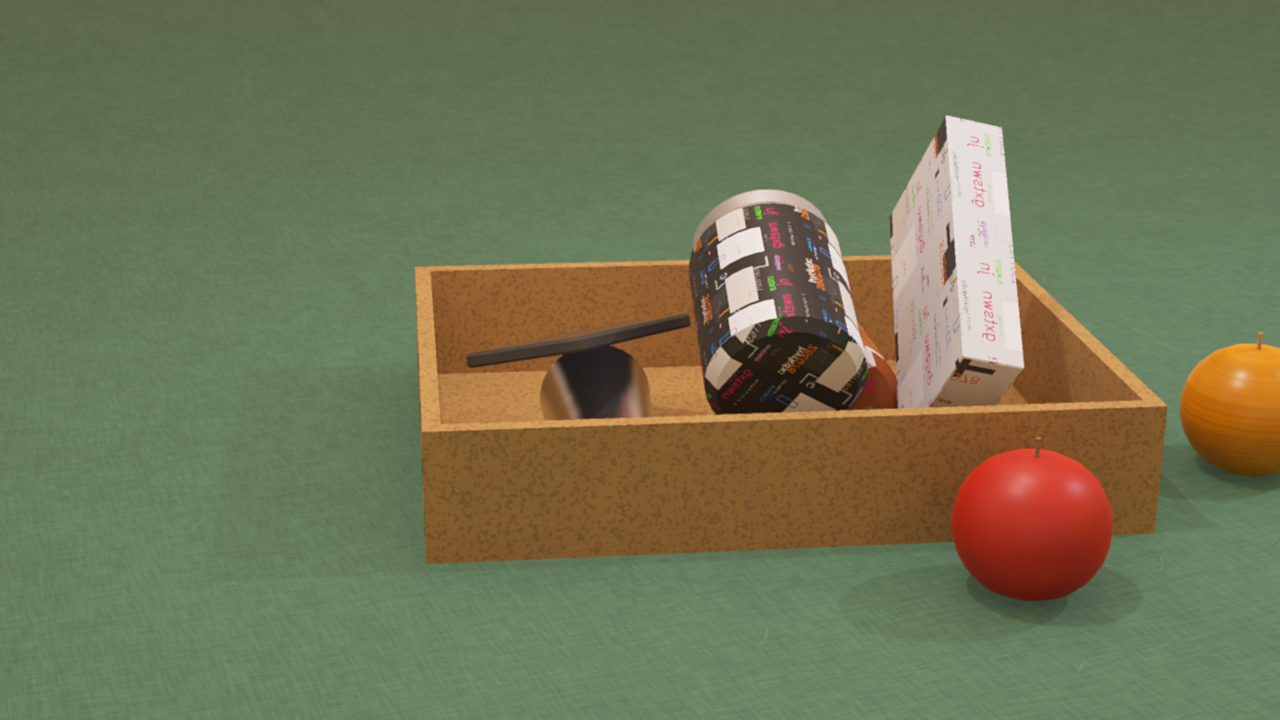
From the camera, how far is the box at (955, 274)?
1: 518 mm 2: 1092 mm
2: 1092 mm
From the camera, how far is the phone at (577, 341)?
1: 1064 mm 2: 1726 mm
1: 1064 mm
From the camera, how far is the jar at (774, 309)?
1: 270 mm 2: 1045 mm 3: 531 mm
2: 1045 mm
From the camera, how far is the surface at (997, 184)?
1: 1139 mm 2: 180 mm 3: 332 mm 4: 615 mm
1: 1139 mm
From the camera, how far is the surface at (1237, 280)?
1: 1544 mm 2: 974 mm
1: 1544 mm
From the camera, how far is the surface at (601, 154)?
1: 1929 mm 2: 6480 mm 3: 3536 mm 4: 1053 mm
1: 1929 mm
